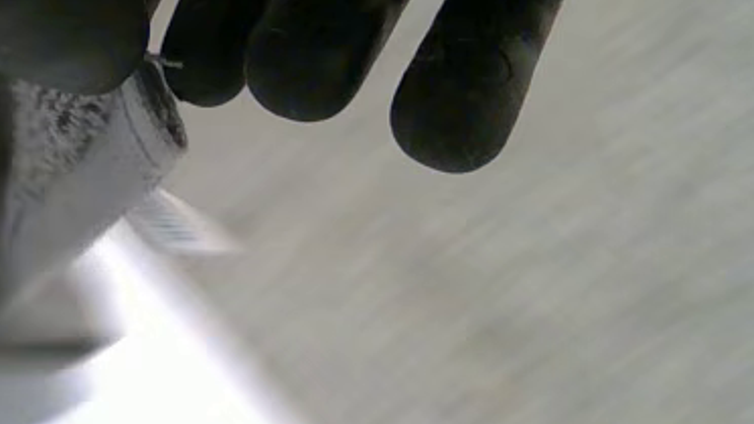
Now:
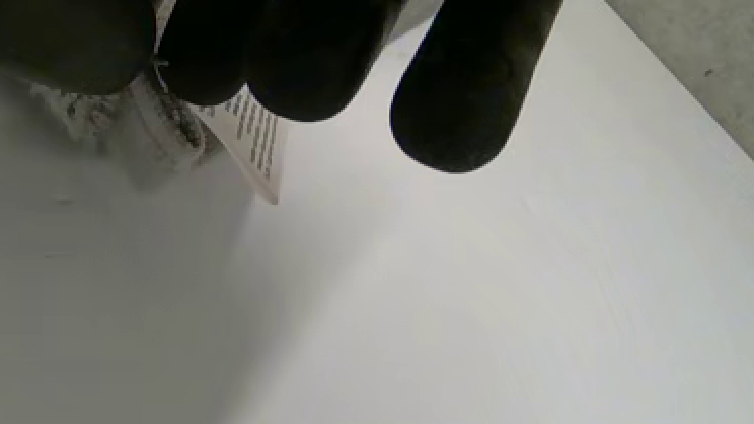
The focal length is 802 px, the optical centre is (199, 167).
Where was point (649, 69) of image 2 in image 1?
out of view
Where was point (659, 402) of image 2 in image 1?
out of view
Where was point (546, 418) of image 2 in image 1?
out of view
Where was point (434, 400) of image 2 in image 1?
out of view
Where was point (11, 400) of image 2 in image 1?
out of view
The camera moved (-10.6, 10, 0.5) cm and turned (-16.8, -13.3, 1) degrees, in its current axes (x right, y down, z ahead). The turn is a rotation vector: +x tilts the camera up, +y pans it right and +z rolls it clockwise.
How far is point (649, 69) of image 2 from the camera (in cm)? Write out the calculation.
Same point in image 1: out of view, so can't triangulate
Estimated depth ≈ 55.8 cm
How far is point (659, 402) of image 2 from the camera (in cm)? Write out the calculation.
Same point in image 1: out of view, so can't triangulate
Estimated depth ≈ 28.1 cm
